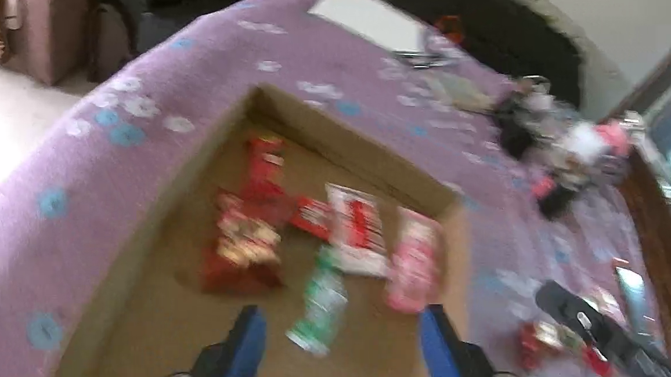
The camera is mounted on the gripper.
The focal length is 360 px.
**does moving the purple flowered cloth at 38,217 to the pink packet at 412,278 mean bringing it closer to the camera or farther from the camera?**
farther

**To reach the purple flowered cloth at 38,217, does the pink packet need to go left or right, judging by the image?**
left

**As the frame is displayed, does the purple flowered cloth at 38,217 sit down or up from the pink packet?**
up

